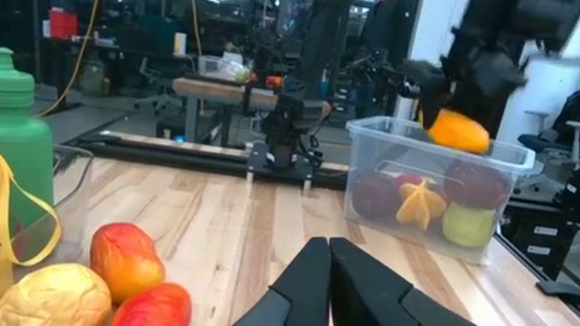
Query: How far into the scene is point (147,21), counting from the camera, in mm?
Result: In camera coordinates, point (147,21) has a depth of 4365 mm.
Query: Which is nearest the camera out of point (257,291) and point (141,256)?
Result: Between point (257,291) and point (141,256), the lens is nearest to point (141,256).
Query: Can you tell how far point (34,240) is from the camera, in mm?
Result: The depth of point (34,240) is 312 mm.
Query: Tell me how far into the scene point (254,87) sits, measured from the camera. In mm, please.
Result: Point (254,87) appears at a camera distance of 1969 mm.
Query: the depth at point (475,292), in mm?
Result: The distance between the lens and point (475,292) is 478 mm.
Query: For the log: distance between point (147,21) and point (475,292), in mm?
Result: Between point (147,21) and point (475,292), the distance is 4555 mm.
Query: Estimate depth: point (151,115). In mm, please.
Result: The distance between the lens and point (151,115) is 3971 mm.
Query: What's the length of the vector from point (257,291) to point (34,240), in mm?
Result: As the crow flies, point (257,291) to point (34,240) is 209 mm.
